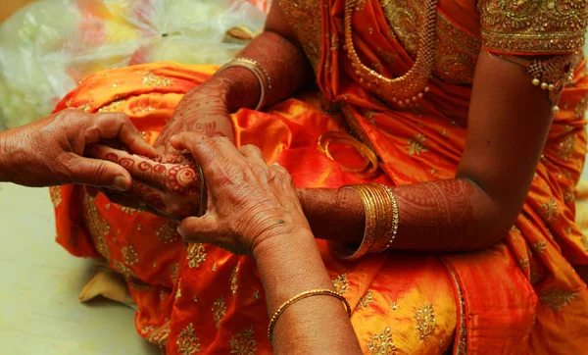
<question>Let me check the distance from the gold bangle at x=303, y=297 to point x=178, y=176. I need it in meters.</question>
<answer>0.185</answer>
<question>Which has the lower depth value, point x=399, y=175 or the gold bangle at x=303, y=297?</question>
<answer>gold bangle at x=303, y=297</answer>
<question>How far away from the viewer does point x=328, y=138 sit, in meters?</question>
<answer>1.009</answer>
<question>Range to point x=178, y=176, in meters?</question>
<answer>0.849</answer>
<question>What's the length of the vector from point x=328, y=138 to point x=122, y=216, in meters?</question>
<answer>0.240</answer>
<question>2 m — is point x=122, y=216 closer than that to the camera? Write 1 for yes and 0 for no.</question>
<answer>1</answer>
